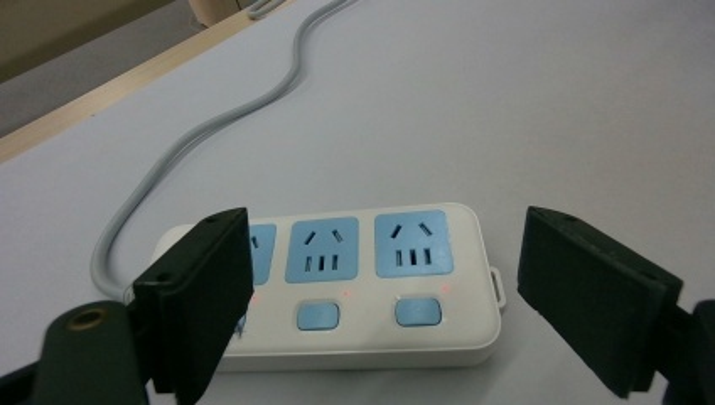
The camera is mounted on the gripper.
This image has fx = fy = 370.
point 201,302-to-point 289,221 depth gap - 12.0 cm.
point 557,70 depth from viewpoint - 27.7 cm.
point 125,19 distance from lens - 167.4 cm.
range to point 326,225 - 18.6 cm.
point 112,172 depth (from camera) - 28.8 cm.
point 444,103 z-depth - 27.3 cm.
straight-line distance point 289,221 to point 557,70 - 23.4 cm.
